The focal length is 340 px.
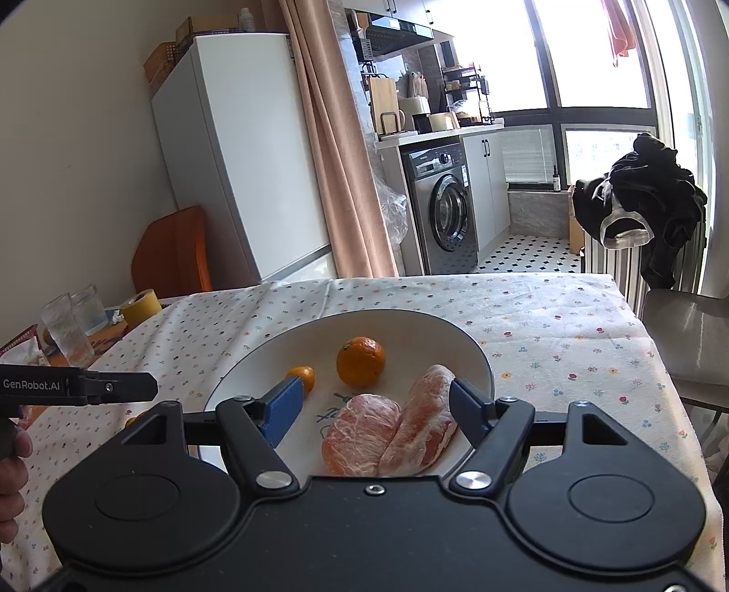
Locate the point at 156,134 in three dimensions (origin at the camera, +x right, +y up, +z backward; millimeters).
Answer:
(-934, 712, -1101)

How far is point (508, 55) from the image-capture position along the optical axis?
6.451 ft

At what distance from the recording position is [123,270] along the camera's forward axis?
1.115 meters

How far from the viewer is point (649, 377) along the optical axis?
19.1cm

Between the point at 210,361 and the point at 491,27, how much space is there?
9.539ft

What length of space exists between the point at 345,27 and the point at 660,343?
1.662 m

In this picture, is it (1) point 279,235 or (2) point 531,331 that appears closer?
(2) point 531,331

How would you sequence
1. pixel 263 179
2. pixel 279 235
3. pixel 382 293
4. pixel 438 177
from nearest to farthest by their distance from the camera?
pixel 382 293 < pixel 263 179 < pixel 279 235 < pixel 438 177

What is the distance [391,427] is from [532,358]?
12.8 centimetres

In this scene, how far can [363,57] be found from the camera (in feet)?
4.341

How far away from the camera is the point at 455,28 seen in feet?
6.327

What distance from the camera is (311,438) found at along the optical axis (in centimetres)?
22.5

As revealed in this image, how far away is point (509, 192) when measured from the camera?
7.927 feet

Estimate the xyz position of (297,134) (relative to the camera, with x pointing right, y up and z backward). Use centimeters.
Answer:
(-27.0, 58.1, -106.5)

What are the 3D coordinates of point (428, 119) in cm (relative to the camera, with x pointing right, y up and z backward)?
(30.5, 102.2, -170.9)

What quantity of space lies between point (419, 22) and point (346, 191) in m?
1.515

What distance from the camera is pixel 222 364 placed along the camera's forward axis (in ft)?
1.088

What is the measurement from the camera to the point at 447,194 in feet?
5.776

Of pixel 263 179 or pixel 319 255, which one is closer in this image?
pixel 263 179

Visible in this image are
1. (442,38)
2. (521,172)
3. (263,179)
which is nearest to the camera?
(263,179)

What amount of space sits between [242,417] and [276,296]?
0.395 metres

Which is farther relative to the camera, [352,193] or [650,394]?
[352,193]

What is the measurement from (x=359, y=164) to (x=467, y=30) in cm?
202.7
